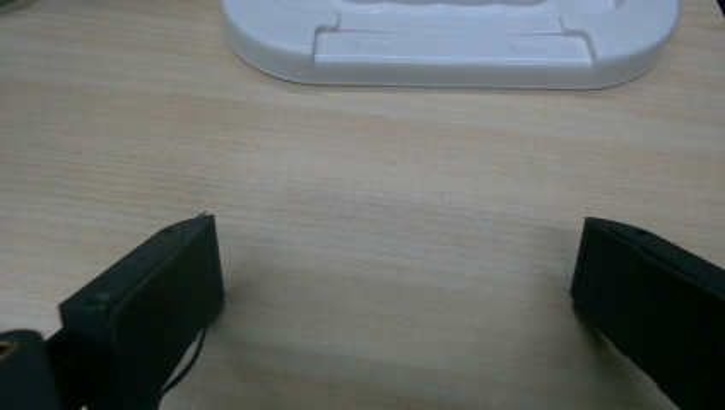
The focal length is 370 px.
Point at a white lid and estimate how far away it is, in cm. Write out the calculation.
Position in the image: (431, 43)
Edge pixels: (231, 44), (662, 44)
Apparent span = 662 - 231 = 431 px
Physical span ≈ 14.9 cm
Distance = focal length · physical span / apparent span = 370 · 14.9 / 431 = 12.8 cm
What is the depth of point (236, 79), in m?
0.134
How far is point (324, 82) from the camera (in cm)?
13.1
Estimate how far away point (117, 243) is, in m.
0.104
